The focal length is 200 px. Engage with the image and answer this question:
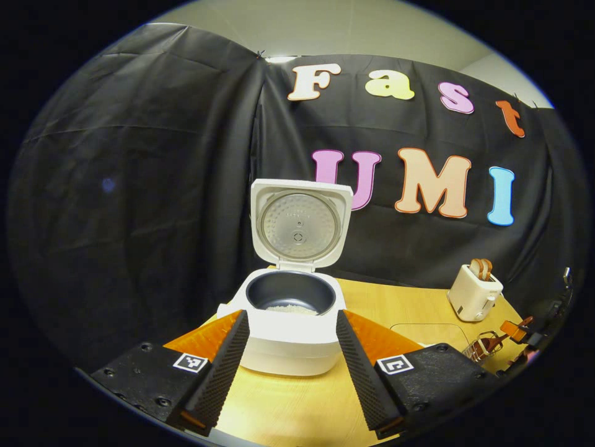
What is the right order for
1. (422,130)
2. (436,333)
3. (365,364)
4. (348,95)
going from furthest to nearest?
(348,95), (422,130), (436,333), (365,364)

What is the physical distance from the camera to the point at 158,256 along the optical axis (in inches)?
21.65

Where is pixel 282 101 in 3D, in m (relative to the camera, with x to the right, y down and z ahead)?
(-0.069, -0.665, 0.784)

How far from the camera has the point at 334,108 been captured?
28.44 inches

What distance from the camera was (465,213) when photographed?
598 millimetres

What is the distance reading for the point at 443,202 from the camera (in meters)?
0.632

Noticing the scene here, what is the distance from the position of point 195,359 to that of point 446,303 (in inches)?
31.57

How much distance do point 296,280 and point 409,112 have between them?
0.832m

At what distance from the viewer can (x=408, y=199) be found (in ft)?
2.250

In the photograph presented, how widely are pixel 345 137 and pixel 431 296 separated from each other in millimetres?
802

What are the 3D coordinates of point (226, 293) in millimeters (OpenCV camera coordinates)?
(-335, 372, 839)

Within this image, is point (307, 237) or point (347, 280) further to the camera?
point (347, 280)

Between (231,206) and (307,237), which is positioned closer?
(307,237)

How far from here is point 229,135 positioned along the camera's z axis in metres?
0.712

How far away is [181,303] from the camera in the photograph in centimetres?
64.5

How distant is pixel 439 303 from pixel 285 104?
3.808ft

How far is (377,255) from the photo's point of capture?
78.2cm

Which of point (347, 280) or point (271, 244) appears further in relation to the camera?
point (347, 280)

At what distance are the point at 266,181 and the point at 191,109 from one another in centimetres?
50.0

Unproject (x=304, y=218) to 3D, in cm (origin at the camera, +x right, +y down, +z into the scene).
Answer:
(1.6, -1.3, 44.1)

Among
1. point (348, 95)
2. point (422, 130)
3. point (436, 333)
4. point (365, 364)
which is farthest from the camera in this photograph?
point (348, 95)

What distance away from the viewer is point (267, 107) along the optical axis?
775mm

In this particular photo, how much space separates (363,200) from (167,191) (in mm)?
731
